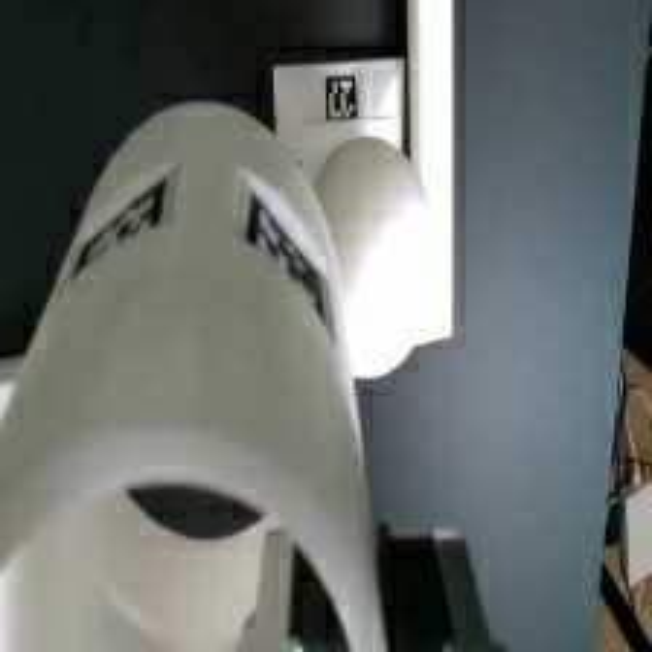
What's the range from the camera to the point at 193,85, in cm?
It's roughly 30.0 centimetres from the lens.
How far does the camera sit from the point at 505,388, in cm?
That's 36.0 centimetres.
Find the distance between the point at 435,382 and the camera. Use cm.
About 35.4 centimetres from the camera.
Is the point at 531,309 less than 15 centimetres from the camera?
no
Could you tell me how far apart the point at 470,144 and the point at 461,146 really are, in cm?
About 0.6 centimetres.
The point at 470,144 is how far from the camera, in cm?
It's 32.3 centimetres away.
